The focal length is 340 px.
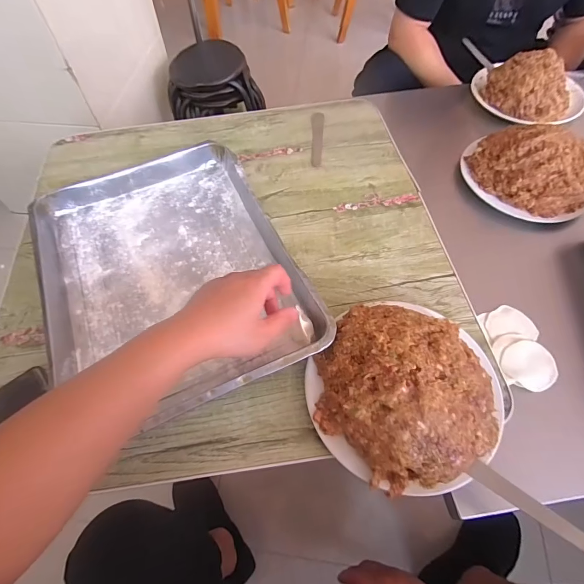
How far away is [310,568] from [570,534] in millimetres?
772

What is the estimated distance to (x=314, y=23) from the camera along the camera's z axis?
2.24 meters

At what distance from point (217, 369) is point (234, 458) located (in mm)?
104

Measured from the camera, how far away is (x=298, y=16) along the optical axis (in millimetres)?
2247

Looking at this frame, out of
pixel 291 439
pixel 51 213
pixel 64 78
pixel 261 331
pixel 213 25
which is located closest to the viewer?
pixel 261 331

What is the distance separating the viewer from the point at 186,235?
1.774 feet

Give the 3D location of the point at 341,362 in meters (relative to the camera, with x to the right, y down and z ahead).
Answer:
(0.055, 0.081, 0.386)

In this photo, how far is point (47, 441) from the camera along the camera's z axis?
8.64 inches

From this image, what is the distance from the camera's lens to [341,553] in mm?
848

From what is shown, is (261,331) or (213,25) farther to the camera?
(213,25)

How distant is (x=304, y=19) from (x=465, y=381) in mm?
2674

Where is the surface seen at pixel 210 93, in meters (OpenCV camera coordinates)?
(-0.294, -0.706, 1.233)

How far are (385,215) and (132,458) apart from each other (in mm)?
496

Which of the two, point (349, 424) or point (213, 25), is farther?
point (213, 25)

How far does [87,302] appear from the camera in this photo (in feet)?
1.55

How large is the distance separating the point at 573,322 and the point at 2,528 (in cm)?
71.1

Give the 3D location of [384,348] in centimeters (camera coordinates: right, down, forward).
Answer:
(9.7, 6.1, 36.1)

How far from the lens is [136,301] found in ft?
1.57

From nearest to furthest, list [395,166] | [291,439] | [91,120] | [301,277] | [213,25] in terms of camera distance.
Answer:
[291,439] → [301,277] → [395,166] → [91,120] → [213,25]

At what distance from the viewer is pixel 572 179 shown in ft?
1.87

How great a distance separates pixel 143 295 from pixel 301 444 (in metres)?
0.30

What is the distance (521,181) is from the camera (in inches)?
22.70

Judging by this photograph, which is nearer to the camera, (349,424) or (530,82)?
(349,424)
